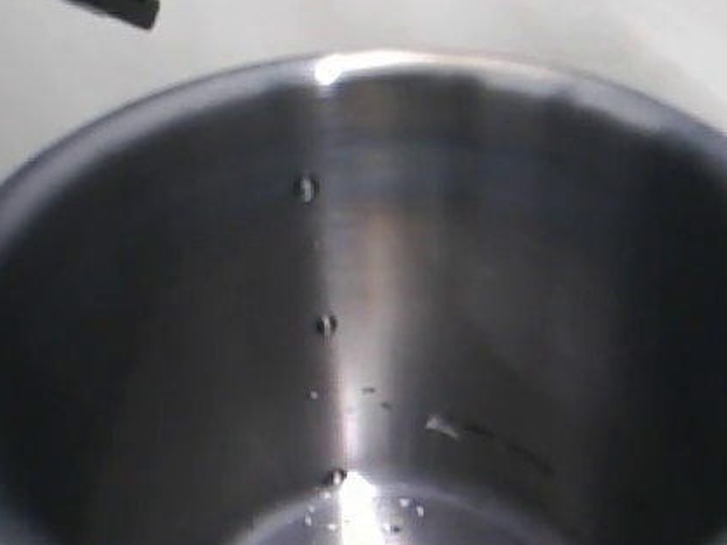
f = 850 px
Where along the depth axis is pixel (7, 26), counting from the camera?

303mm

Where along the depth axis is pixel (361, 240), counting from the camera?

115mm

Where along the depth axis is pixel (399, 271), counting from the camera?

117mm

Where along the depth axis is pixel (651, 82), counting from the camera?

261mm

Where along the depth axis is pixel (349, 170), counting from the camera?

109mm

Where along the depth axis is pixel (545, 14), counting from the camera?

298mm

